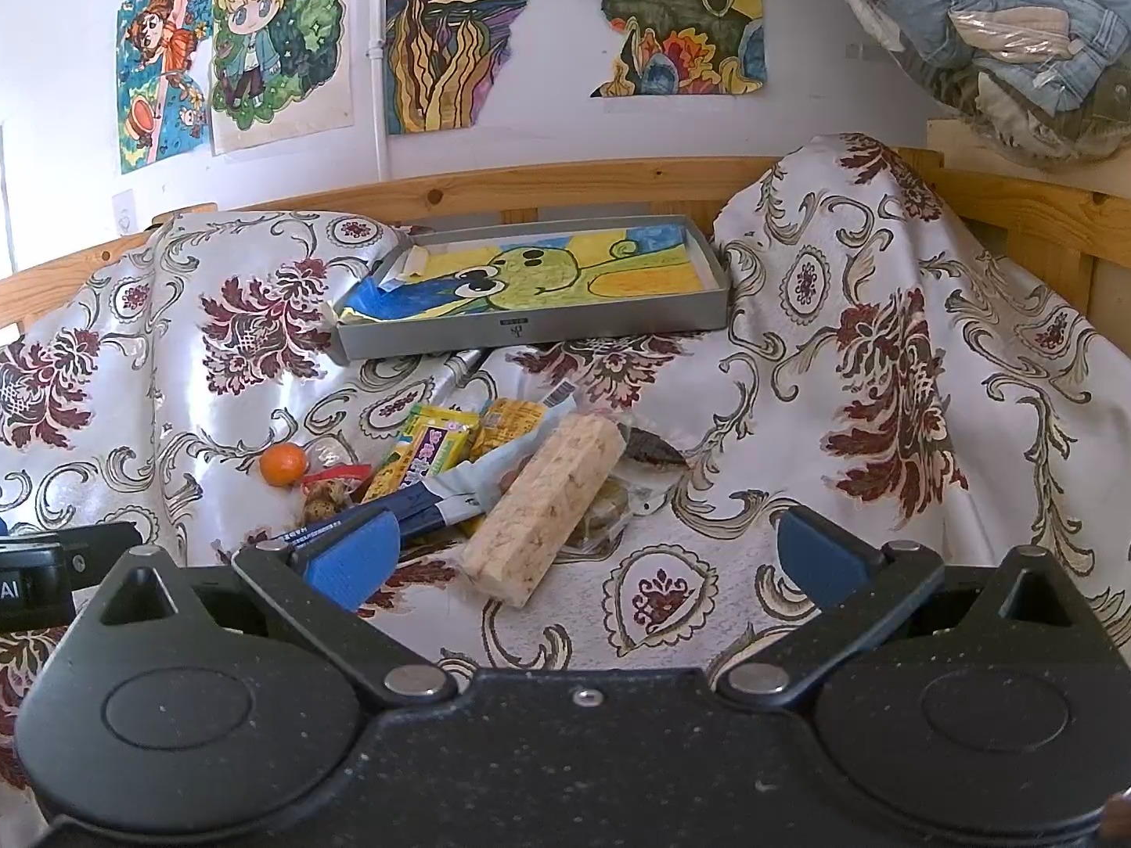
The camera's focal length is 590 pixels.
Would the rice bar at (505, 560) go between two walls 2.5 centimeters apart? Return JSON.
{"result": false}
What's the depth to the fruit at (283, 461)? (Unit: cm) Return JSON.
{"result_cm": 39.4}
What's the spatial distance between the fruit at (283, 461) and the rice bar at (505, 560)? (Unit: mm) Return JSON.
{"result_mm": 223}
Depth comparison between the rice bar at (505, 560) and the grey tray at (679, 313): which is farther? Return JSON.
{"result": "grey tray"}
